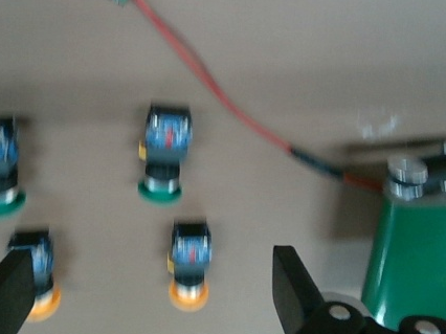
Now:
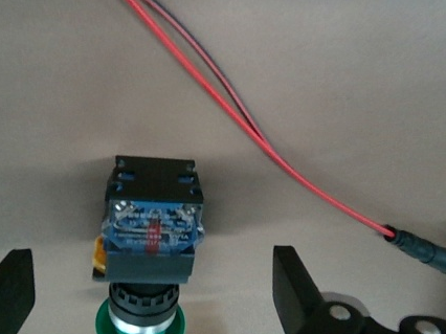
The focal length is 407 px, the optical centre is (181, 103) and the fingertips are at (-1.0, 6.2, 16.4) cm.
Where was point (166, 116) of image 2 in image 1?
[175, 82]
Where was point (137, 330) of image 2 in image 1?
[160, 186]
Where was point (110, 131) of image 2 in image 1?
[148, 89]
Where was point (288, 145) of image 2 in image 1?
[236, 98]
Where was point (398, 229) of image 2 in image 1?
[293, 147]
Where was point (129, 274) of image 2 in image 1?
[156, 157]
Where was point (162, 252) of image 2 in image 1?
[173, 148]
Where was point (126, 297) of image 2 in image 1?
[154, 169]
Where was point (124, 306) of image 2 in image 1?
[153, 174]
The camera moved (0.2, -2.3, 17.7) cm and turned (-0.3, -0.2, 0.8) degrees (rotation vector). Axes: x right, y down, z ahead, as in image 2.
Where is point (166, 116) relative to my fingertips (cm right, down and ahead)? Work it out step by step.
In image 1: (175, 82)
Lens distortion: small
Without the rotation = (175, 82) rotated by (0.3, 0.2, -0.8) degrees = (176, 80)
Disparity in y = 80 - 116 = -36 px
Pixels from centre = 80 - 103 = -23 px
Depth = (focal length · move down - pixels from centre · move ahead) / disparity = (407 · (-2.3) - (-23) · 17.7) / (-36) = (-936.1 - (-407.1)) / (-36) = -529 / (-36) = 14.7 cm
Right of the camera = (x - centre x) · depth / focal length = (166 - 181) · 14.7 / 407 = -0.5 cm
Down from the camera = (y - centre y) · depth / focal length = (116 - 103) · 14.7 / 407 = 0.5 cm
Offset = (right, down, depth) - fingertips = (-0.5, 0.5, 14.7) - (-1.0, 6.2, 16.4) = (0.5, -5.7, -1.7) cm
Between the fingers? no
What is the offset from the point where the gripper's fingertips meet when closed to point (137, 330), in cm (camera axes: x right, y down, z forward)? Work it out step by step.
In image 1: (160, 186)
Lens distortion: small
Without the rotation = (160, 186) rotated by (0.3, 0.2, -0.8) degrees = (163, 184)
Disparity in y = 184 - 330 = -146 px
Pixels from centre = 184 - 103 = 81 px
Depth = (focal length · move down - pixels from centre · move ahead) / disparity = (407 · (-2.3) - 81 · 17.7) / (-146) = (-936.1 - 1433.7) / (-146) = -2369.8 / (-146) = 16.2 cm
Right of the camera = (x - centre x) · depth / focal length = (137 - 181) · 16.2 / 407 = -1.8 cm
Down from the camera = (y - centre y) · depth / focal length = (330 - 103) · 16.2 / 407 = 9.0 cm
Offset = (right, down, depth) - fingertips = (-1.8, 9.0, 16.2) - (-1.0, 6.2, 16.4) = (-0.8, 2.8, -0.2) cm
Between the fingers? no
